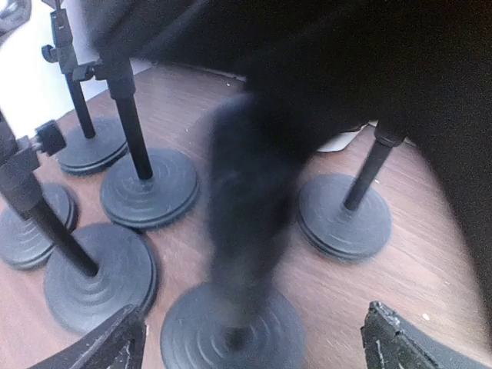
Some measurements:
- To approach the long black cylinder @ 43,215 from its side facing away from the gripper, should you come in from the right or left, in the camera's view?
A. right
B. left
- B. left
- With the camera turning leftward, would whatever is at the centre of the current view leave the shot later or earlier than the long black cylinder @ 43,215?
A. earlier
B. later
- A. earlier
